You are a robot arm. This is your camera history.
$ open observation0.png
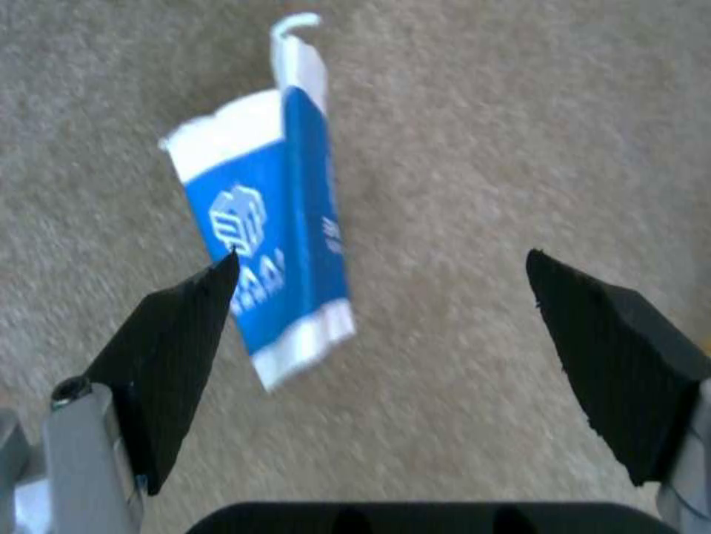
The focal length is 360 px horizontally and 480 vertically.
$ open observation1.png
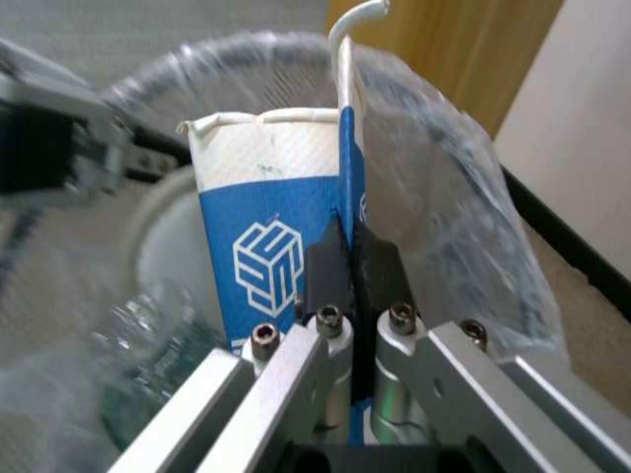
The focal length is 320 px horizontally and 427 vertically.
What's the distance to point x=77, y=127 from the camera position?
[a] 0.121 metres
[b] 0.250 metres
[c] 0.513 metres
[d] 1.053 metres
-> a
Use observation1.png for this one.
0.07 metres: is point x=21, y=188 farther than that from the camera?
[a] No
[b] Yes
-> b
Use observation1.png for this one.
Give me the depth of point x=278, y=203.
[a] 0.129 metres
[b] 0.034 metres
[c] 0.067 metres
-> a
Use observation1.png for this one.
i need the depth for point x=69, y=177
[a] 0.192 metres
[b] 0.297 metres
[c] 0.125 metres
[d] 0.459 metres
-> c
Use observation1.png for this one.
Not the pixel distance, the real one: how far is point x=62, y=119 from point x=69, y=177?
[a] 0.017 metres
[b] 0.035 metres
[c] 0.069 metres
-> a
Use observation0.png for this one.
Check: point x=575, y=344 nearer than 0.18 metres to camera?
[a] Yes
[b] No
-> a
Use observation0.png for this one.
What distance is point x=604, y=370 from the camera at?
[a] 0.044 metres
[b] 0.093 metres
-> b
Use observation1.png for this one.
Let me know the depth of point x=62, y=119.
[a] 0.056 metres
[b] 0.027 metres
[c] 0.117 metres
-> c
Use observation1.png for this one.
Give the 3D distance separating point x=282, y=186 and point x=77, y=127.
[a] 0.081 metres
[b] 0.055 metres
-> a
